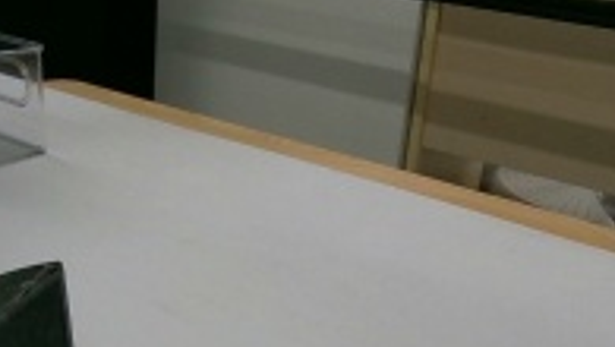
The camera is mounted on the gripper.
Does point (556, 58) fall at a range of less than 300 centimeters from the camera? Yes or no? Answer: Yes
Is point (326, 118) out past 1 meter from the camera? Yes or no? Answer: Yes
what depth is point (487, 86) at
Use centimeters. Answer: Approximately 151.3 centimeters
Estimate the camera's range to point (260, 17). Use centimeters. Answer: Approximately 174.1 centimeters
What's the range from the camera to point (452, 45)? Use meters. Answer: Approximately 1.529 meters
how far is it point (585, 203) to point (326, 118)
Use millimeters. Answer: Approximately 765 millimeters
